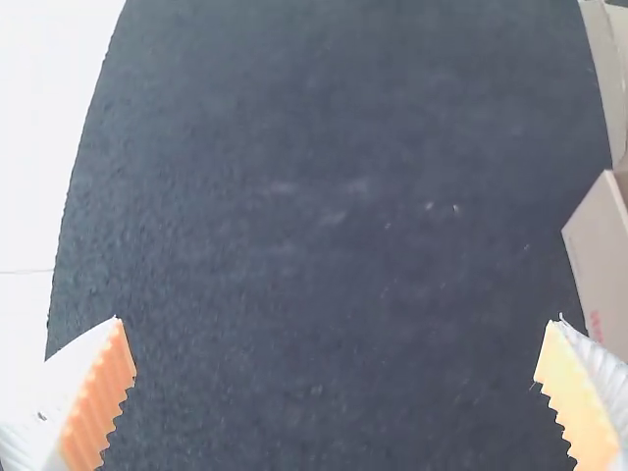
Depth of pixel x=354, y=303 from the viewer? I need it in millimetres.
about 360 mm
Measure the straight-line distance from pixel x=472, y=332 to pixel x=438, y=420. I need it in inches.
about 2.6 in
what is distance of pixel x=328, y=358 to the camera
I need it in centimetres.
about 34.2 cm
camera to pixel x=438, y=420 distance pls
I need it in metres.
about 0.325 m
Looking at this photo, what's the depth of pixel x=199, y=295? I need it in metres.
about 0.359 m
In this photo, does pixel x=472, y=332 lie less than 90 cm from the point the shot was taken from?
yes
